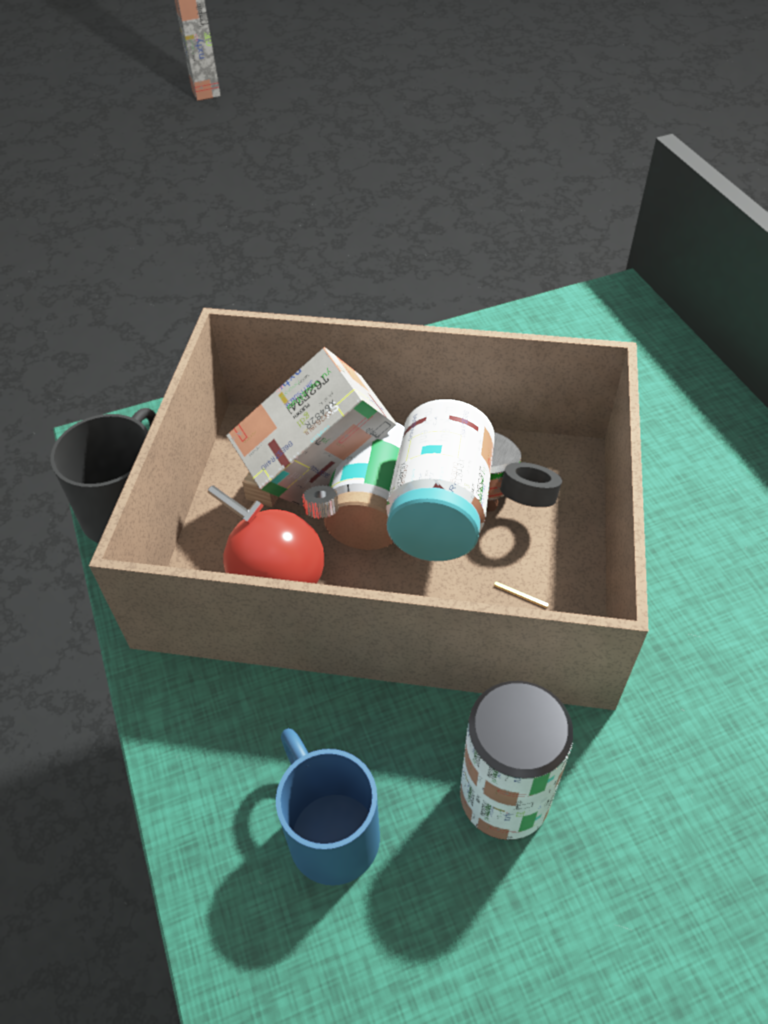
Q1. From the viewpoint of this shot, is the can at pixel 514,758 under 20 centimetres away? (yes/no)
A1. no

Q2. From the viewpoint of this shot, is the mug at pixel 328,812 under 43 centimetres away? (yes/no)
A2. no

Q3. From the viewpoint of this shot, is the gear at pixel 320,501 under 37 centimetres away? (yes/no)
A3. no

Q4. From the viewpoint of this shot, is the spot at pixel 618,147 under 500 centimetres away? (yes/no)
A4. yes

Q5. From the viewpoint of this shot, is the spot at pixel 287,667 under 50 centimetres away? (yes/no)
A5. no

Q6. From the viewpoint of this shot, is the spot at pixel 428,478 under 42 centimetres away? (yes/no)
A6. no

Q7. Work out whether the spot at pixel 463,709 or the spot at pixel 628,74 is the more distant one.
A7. the spot at pixel 628,74

